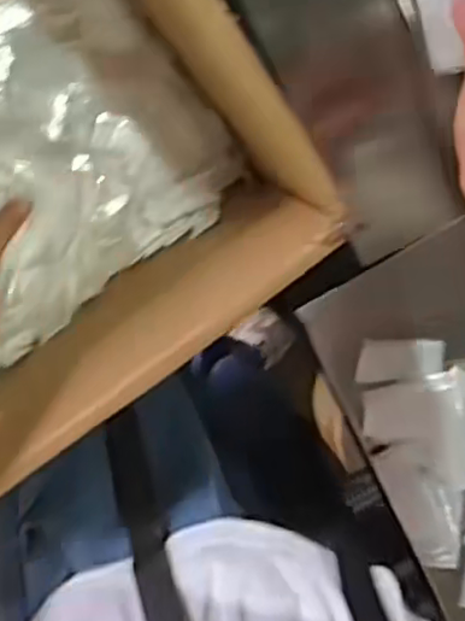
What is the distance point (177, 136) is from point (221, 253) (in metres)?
0.12

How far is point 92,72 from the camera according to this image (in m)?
0.60

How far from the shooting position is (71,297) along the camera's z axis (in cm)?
62.1

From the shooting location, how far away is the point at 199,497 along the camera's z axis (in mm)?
545

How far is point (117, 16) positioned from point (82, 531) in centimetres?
40.5

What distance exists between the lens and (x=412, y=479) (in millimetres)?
604

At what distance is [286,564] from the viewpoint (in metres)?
0.49

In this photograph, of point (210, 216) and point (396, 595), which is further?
point (210, 216)

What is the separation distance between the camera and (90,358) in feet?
1.81

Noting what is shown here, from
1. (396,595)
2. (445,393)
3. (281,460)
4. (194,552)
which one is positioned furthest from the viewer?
(281,460)

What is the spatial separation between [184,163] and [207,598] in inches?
12.77

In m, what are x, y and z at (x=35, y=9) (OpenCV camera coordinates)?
(-0.175, -0.267, 0.586)

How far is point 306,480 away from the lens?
68.9cm

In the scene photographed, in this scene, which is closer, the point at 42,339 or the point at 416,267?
the point at 416,267

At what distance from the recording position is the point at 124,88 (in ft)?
1.97

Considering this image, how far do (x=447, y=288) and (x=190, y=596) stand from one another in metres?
0.28

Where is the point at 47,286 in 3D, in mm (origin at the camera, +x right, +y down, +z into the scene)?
(-162, -22, 622)

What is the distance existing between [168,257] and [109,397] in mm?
166

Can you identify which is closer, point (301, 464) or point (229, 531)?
point (229, 531)

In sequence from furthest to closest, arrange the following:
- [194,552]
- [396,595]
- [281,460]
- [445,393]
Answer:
[281,460] → [445,393] → [396,595] → [194,552]

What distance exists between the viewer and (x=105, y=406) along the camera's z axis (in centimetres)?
49.2

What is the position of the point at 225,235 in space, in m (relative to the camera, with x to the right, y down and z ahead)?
(-0.006, -0.062, 0.582)

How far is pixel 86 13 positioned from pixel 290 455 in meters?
0.43
